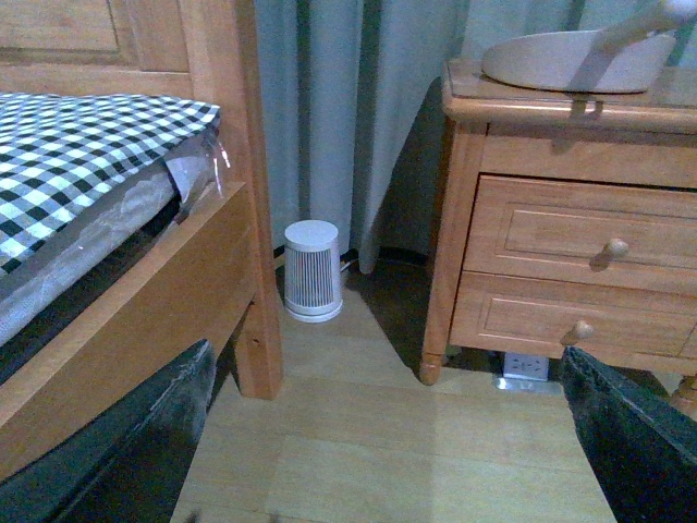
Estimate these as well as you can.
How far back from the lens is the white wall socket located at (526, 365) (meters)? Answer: 0.777m
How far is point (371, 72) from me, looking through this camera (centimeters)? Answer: 81.0cm
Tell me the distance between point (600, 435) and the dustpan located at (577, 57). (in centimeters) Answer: 53.7cm
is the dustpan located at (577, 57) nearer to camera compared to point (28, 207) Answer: no
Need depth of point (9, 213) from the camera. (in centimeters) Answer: 23.6cm
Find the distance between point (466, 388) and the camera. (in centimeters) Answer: 77.6cm
